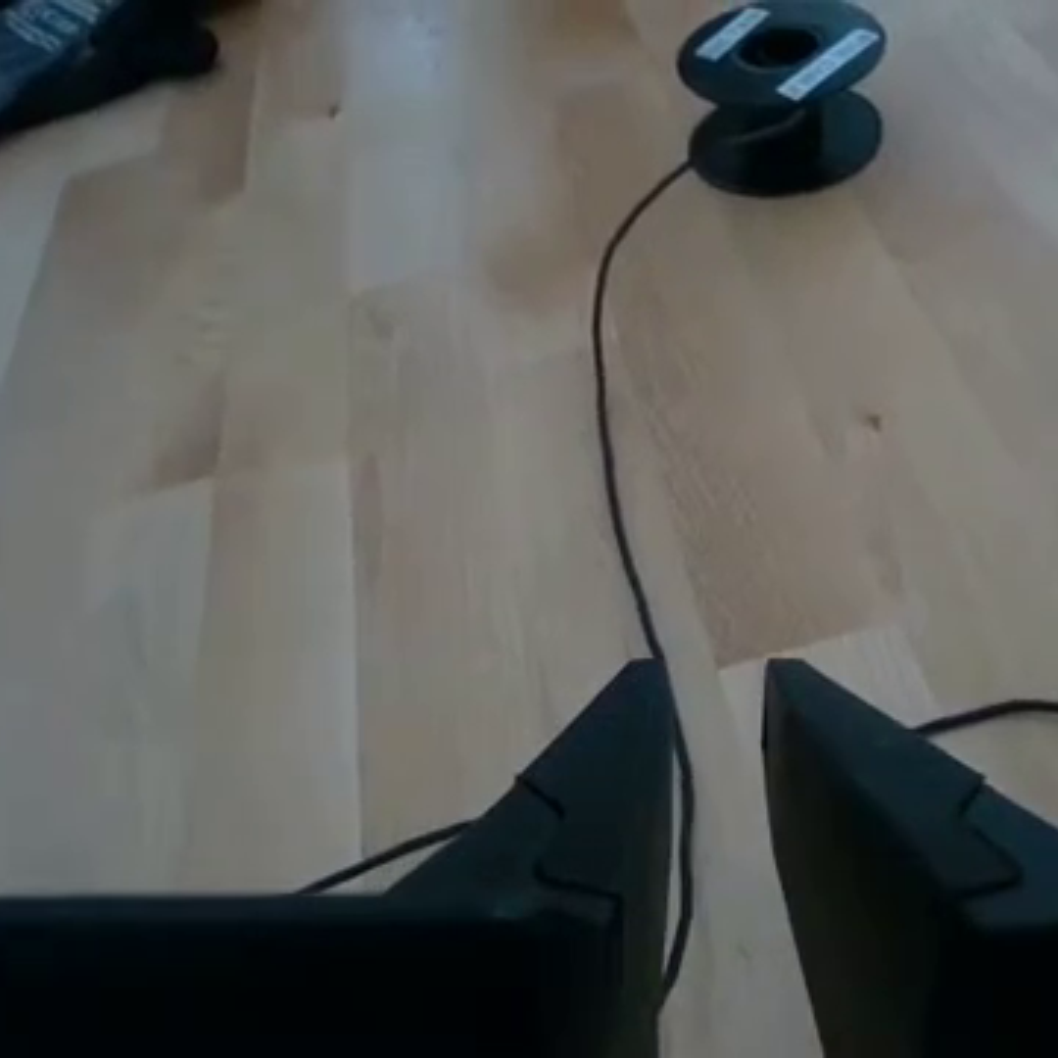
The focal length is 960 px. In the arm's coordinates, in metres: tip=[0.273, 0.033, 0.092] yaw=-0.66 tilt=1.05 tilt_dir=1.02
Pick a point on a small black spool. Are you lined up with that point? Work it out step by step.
Small black spool: at (777, 57)
Spot straight below the gripper: (777, 942)
Gap right in the image ~ 0.027 m
Gap up in the image ~ 0.268 m
Image right, in the arm's axes = (cos(yaw), sin(yaw)) = (cos(-0.66), sin(-0.66)) = (0.790, -0.613)
Image up, in the arm's axes = (-sin(yaw), cos(yaw)) = (0.613, 0.790)
Move = gap right * image right + gap up * image up = 0.027 * (0.790, -0.613) + 0.268 * (0.613, 0.790) = (0.186, 0.195) m
Goal = tip + move = (0.273, 0.033) + (0.186, 0.195) = (0.459, 0.228) m
Distance to move = sqrt(0.186**2 + 0.195**2) = 0.269 m
Lined up (within 0.02 m)? 0.269 >= 0.02, so no
